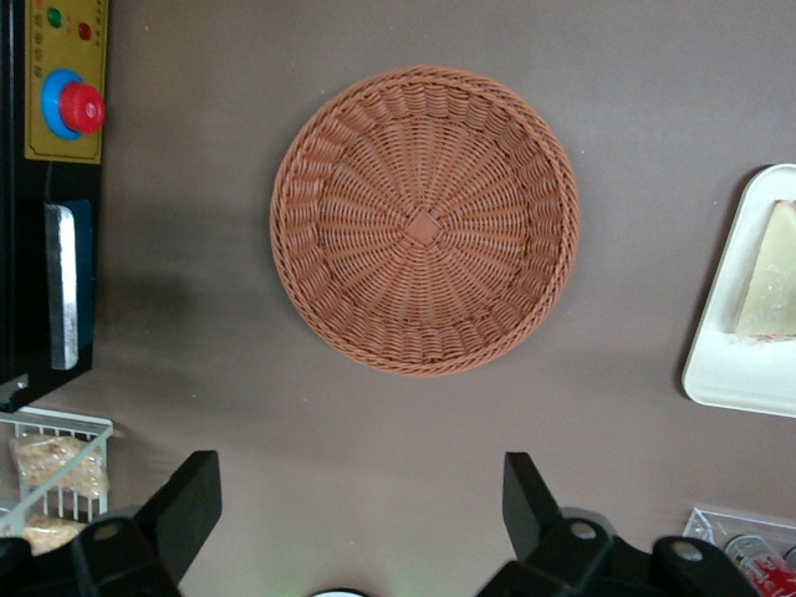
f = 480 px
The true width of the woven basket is 11.5 inches.
